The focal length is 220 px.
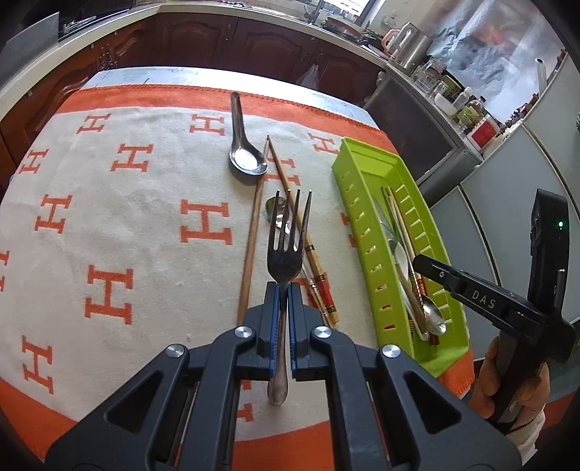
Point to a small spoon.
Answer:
(272, 210)

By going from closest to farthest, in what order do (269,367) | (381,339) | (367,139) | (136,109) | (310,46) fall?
(269,367) < (381,339) < (136,109) < (367,139) < (310,46)

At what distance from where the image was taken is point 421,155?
689 mm

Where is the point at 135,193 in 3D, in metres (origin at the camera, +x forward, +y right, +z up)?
(0.181, -0.145, 0.033)

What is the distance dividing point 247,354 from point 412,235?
28.6 cm

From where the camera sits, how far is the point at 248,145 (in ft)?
0.837

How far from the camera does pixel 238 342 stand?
7.2cm

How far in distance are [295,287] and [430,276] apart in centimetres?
14.1

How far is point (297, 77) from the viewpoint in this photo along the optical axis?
0.879m

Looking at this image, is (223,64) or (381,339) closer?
(381,339)

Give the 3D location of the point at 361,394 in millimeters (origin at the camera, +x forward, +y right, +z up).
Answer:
(47, 22, -47)

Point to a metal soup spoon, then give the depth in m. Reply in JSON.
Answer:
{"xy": [247, 159], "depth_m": 0.250}

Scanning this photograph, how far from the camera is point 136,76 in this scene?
0.281 meters

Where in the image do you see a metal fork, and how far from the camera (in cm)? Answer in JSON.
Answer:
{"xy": [285, 264], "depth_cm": 12.6}

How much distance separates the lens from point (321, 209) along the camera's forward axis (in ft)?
0.824

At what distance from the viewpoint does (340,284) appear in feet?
0.689

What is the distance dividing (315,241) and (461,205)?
627mm

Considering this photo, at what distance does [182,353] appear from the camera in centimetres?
6.3

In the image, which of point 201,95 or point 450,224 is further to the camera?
point 450,224

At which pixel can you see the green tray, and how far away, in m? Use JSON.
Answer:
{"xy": [363, 225], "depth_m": 0.232}

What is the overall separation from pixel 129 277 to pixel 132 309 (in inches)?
1.04
